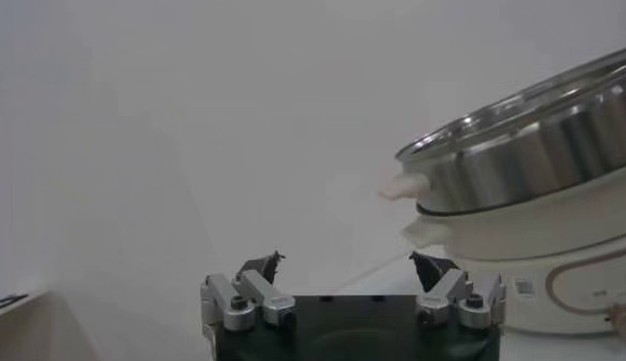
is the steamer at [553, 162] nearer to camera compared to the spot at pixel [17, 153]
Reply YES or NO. YES.
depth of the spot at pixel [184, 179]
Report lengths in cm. 68.8 centimetres.
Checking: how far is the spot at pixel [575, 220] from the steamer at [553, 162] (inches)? 2.1 inches.
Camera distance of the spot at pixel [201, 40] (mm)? 664 millimetres.
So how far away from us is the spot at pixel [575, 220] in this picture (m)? 0.286 metres.
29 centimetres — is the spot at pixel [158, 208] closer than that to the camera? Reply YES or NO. NO.
